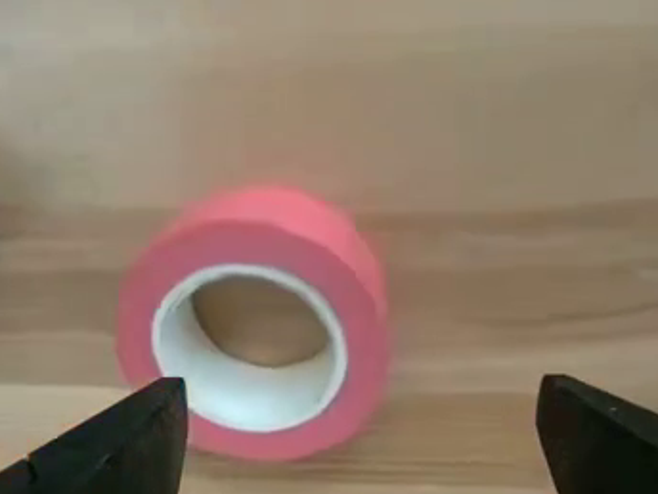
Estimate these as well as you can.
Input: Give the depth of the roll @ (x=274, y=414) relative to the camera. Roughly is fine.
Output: 17 cm
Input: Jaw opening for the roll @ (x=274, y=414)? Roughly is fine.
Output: 7 cm
